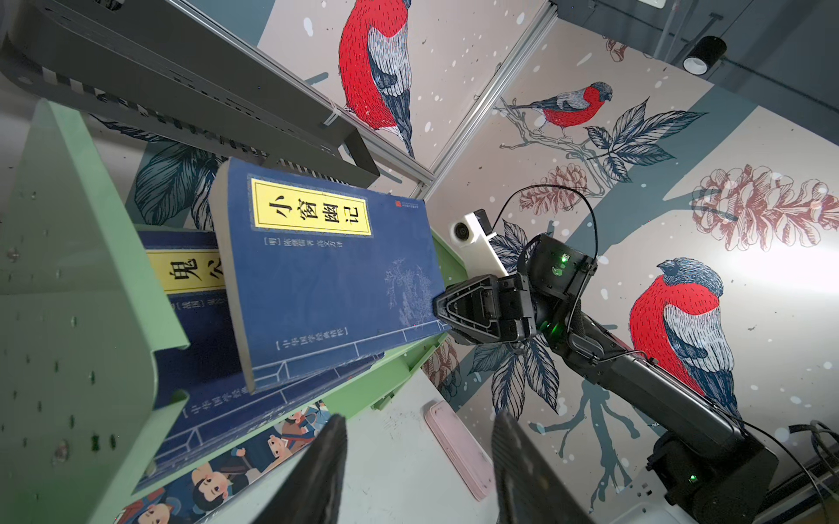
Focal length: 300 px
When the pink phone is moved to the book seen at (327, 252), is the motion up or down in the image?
up
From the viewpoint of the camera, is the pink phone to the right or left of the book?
right
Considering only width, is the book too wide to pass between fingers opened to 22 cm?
no
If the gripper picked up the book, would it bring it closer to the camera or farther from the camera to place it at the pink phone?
farther
